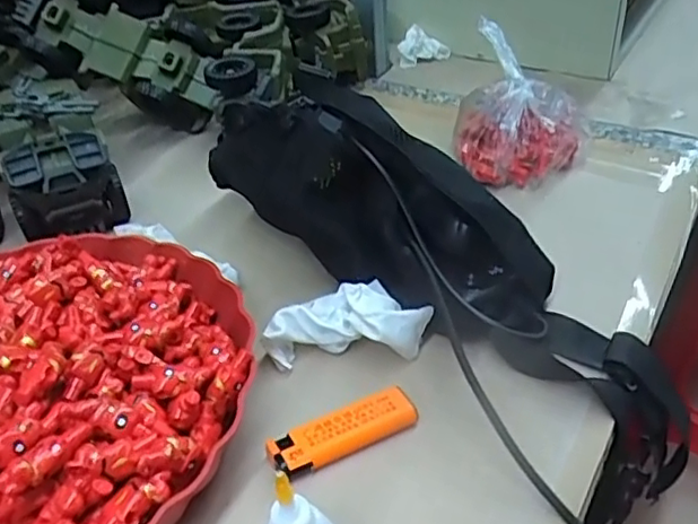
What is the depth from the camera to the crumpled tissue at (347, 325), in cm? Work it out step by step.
Edges: (263, 330), (433, 314)
Actual size across the line of sight ~ 10.4 cm
Apparent size = sqrt((433 - 263)**2 + (330 - 314)**2) = 171 px
Focal length ~ 680 px
Depth = focal length * actual size / apparent size = 680 * 10.4 / 171 = 41.4 cm
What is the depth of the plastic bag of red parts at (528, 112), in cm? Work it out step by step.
Edges: (491, 20), (492, 187)
Actual size across the line of sight ~ 14.2 cm
Apparent size = sqrt((492 - 491)**2 + (187 - 20)**2) = 167 px
Depth = focal length * actual size / apparent size = 680 * 14.2 / 167 = 57.8 cm
